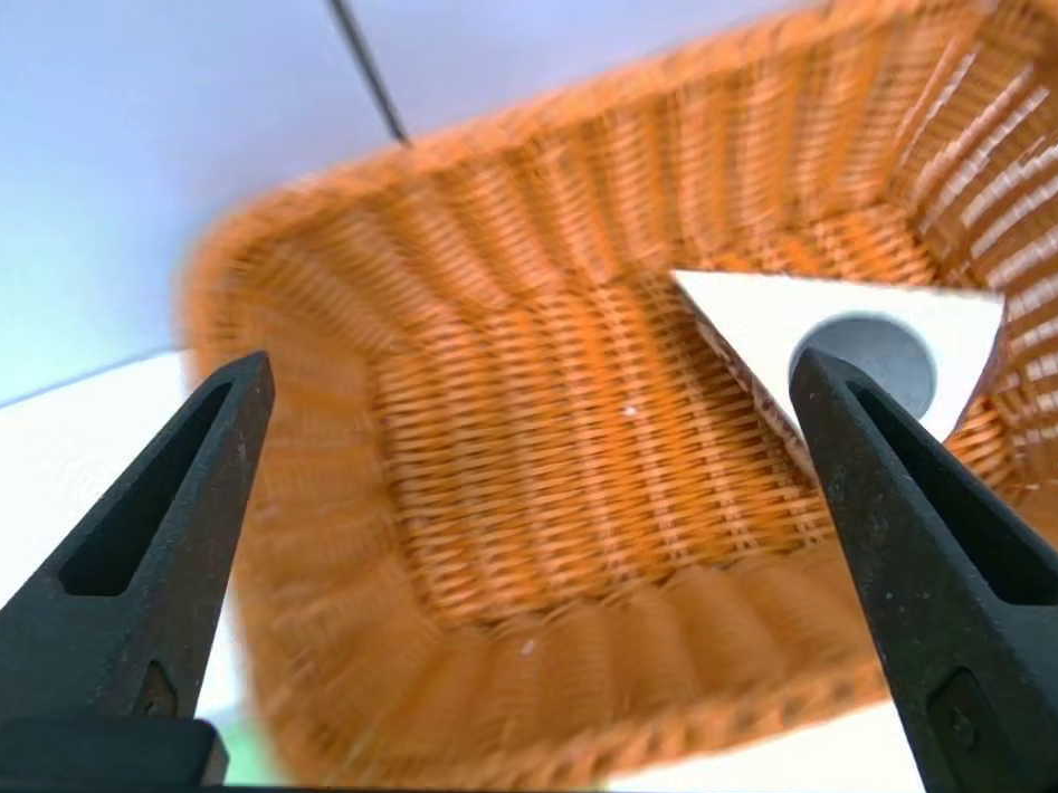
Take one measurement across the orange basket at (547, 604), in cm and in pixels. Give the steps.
Actual size ≈ 19.9 cm
Edge pixels: (619, 71), (801, 722)
Size in pixels = √((801 − 619)² + (722 − 71)²) = 676 px
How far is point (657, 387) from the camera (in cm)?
28.8
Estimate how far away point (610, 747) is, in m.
0.189
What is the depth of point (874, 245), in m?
0.281
